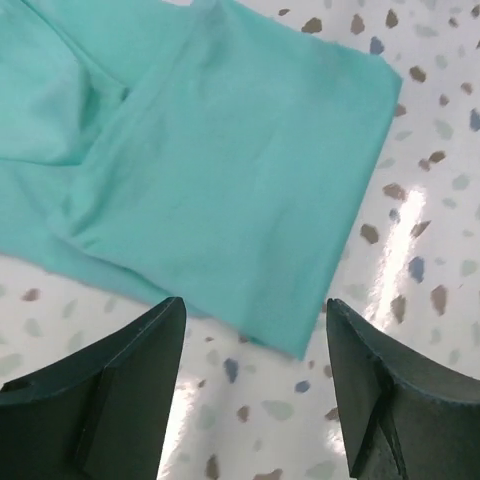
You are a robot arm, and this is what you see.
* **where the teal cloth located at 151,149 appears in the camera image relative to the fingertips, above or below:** above
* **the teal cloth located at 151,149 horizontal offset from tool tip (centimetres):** left 8.2
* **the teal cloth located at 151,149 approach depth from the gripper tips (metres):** 0.159
